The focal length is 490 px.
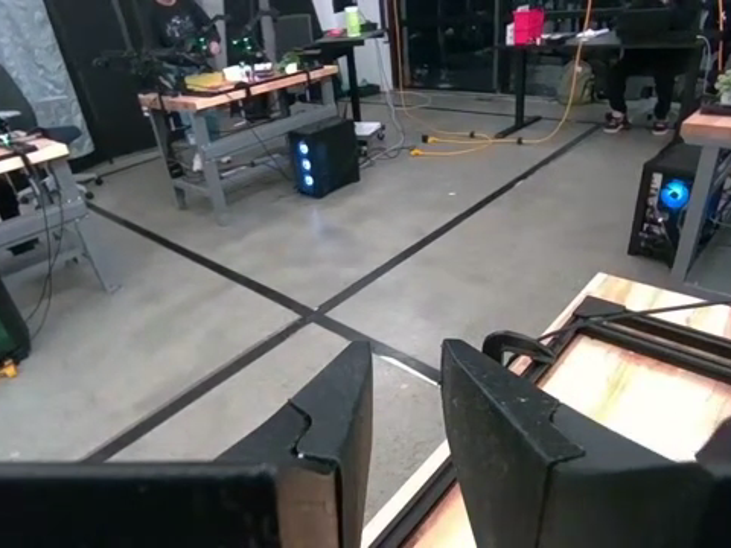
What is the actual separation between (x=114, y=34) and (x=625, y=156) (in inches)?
192.43

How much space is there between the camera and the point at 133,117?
5.266 m

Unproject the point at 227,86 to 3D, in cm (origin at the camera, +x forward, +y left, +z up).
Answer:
(331.7, 92.6, 126.4)

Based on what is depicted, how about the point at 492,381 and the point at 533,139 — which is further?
the point at 533,139

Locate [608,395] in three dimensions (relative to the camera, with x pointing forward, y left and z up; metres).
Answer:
(0.644, -0.321, -0.160)

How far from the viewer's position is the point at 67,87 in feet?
15.237

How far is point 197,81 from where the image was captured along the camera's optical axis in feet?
11.176

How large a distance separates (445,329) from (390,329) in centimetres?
25.4

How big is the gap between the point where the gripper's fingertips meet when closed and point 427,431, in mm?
1750

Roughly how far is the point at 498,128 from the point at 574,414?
5297 mm

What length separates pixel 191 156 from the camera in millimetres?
3752

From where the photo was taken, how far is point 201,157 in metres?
3.417

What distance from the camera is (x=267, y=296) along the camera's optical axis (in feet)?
8.891

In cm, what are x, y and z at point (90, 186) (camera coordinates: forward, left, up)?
(485.8, 271.7, 86.5)

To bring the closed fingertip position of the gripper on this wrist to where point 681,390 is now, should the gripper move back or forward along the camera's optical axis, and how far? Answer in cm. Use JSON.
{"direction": "forward", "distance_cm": 52.9}

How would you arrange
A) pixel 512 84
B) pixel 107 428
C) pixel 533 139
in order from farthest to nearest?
pixel 512 84 → pixel 533 139 → pixel 107 428

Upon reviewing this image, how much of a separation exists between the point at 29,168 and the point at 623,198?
346.9cm

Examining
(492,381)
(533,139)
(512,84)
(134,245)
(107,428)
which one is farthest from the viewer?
(512,84)

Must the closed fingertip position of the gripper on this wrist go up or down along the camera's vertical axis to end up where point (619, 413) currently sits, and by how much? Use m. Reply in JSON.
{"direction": "down", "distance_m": 0.156}

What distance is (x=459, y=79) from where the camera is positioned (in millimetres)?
5942

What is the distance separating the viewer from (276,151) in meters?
4.321

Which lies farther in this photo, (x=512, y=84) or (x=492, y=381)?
(x=512, y=84)

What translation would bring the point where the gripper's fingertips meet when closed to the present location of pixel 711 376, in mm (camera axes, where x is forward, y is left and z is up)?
(539, -452, -117)

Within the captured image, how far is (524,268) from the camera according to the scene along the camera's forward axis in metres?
2.618

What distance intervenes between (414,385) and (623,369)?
1.333m

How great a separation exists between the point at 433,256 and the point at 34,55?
4.121 metres

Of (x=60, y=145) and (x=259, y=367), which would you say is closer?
(x=259, y=367)
